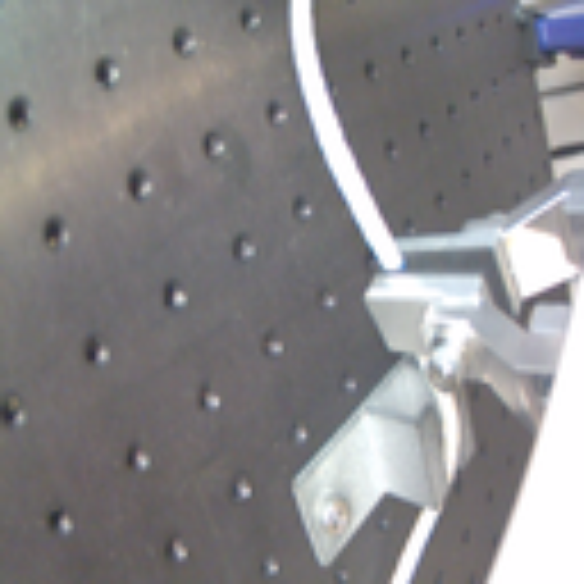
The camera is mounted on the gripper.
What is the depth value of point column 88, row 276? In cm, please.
The depth is 11.3 centimetres.

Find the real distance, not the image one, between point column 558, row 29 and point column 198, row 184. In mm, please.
approx 242 millimetres

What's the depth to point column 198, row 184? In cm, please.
I'd estimate 13.0 centimetres.

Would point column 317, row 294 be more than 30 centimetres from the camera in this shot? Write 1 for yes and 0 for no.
0

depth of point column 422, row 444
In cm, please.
Looks like 14.8 centimetres.

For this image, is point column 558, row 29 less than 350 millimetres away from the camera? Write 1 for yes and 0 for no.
1

